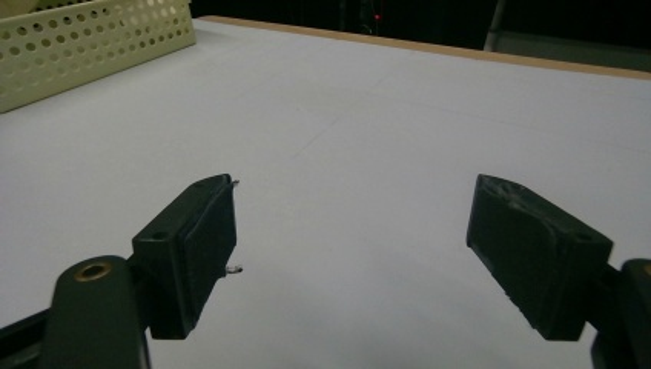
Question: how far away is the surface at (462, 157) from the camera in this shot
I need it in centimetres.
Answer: 25.5 centimetres

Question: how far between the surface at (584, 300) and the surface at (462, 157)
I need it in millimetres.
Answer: 197 millimetres

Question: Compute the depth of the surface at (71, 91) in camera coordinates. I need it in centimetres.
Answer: 38.0 centimetres

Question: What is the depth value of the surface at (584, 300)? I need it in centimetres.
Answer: 6.9 centimetres

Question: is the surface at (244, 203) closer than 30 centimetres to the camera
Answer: yes

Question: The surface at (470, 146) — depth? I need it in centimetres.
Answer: 26.5 centimetres

